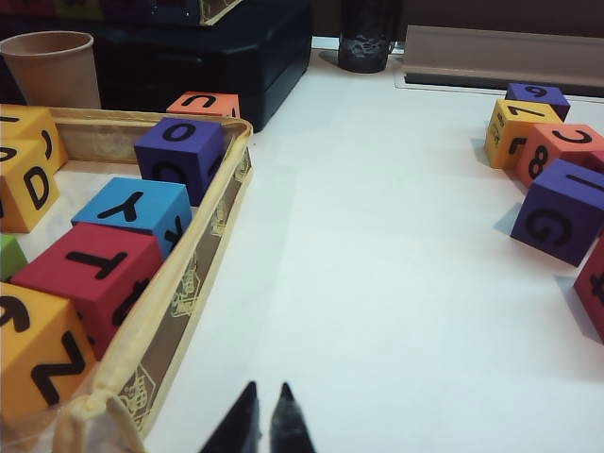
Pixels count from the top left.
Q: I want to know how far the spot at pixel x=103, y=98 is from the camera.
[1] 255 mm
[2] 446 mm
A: [2]
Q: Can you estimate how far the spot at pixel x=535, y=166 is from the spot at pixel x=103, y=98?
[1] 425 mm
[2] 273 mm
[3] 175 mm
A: [1]
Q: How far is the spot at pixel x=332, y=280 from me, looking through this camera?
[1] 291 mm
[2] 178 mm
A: [1]
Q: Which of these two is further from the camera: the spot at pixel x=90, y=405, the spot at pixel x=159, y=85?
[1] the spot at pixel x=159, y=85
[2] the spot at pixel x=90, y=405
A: [1]
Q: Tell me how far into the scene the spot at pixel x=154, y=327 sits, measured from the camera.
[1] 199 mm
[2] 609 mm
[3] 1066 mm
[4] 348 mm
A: [1]
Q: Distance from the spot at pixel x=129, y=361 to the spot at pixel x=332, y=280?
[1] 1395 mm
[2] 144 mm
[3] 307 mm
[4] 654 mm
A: [2]
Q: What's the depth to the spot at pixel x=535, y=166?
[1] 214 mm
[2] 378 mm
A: [2]
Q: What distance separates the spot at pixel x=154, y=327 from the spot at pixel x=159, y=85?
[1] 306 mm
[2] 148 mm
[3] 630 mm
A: [1]
